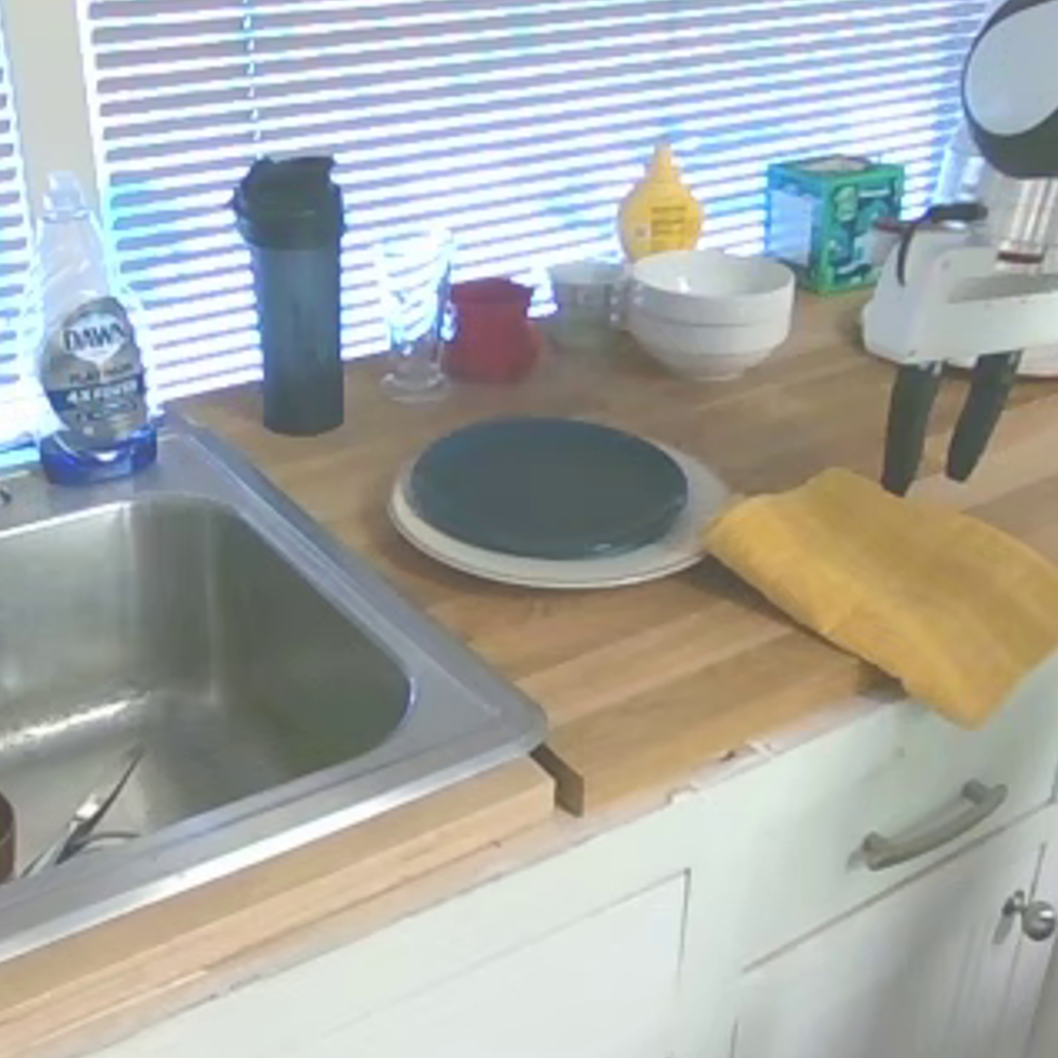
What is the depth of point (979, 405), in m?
0.92
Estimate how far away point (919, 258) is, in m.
0.80
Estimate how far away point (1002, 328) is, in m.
0.87
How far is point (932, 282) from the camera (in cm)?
80.0
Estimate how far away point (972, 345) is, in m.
0.85
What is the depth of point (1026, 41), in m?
0.68
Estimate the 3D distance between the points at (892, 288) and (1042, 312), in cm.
15.2
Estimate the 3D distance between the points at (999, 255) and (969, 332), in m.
0.05
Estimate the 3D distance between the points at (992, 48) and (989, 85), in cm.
1.9
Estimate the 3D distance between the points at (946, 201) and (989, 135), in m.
0.13
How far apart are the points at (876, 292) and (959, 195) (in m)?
0.08
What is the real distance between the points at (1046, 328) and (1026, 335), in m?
0.02
